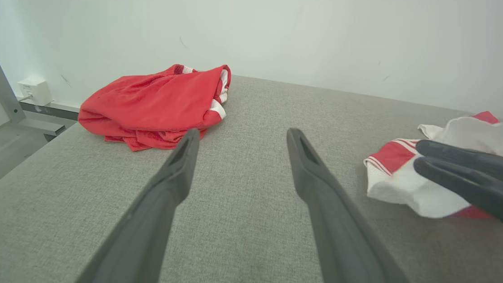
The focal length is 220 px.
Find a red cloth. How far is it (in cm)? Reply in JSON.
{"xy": [143, 110], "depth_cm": 27.2}
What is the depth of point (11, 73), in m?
0.81
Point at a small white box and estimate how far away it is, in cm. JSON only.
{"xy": [33, 85], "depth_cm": 75.7}
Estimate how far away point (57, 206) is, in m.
0.20
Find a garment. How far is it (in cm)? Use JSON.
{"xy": [397, 186], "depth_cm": 17.4}
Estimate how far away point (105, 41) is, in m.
0.67
